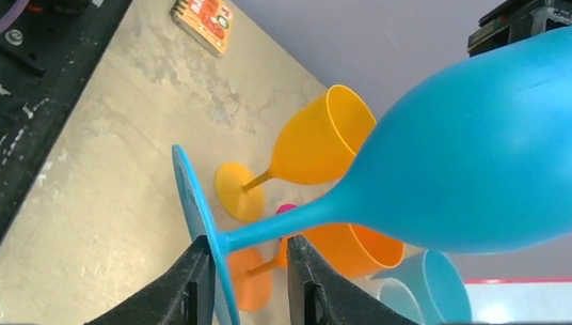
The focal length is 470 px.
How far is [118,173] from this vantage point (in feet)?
1.381

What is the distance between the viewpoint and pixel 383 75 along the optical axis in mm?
848

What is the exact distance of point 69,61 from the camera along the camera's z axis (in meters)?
0.436

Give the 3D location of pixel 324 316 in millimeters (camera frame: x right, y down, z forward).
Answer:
(7, 27, 81)

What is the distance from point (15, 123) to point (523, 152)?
1.193 ft

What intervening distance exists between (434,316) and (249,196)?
0.237 meters

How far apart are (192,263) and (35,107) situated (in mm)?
340

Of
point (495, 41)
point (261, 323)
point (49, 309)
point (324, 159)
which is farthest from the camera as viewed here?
point (261, 323)

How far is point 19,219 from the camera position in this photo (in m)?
0.336

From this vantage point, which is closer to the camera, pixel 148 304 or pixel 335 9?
pixel 148 304

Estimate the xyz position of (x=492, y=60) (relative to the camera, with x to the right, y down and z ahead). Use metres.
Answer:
(0.073, -0.036, 0.172)

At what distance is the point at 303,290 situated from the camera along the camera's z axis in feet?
0.333

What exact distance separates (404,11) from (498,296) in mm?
449

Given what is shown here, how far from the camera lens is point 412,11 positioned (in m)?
0.758

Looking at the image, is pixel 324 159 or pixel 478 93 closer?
pixel 478 93

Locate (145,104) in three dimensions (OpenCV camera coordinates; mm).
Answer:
(-148, -61, 486)

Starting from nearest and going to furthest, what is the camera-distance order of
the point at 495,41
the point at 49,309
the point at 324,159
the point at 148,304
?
the point at 148,304
the point at 495,41
the point at 49,309
the point at 324,159

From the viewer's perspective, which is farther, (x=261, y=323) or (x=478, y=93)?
(x=261, y=323)

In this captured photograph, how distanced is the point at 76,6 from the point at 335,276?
43.4cm

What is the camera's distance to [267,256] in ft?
1.695

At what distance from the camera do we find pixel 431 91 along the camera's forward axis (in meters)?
0.172

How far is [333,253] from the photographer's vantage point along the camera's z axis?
0.367 metres

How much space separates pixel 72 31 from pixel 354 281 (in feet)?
1.169
